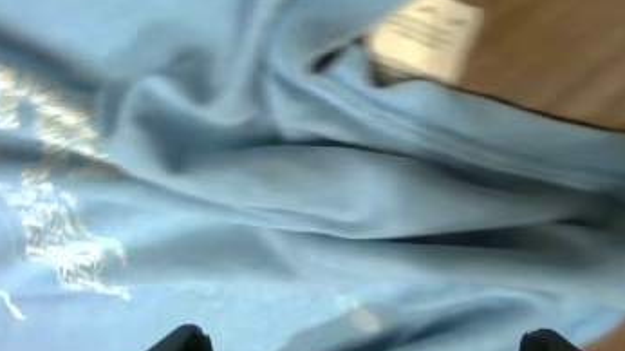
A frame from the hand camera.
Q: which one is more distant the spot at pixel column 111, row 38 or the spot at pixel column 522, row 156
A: The spot at pixel column 111, row 38
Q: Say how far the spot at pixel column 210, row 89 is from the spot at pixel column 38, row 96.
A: Around 3.0 in
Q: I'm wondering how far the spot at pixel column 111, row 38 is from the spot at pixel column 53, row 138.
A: Around 2.4 in
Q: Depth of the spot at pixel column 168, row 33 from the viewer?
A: Around 7.4 in
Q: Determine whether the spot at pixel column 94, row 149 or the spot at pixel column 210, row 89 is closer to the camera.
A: The spot at pixel column 210, row 89
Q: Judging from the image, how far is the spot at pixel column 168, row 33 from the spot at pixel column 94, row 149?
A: Around 2.6 in
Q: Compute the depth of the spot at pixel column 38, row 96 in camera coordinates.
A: Around 8.9 in
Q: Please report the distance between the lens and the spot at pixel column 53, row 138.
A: Around 9.4 in
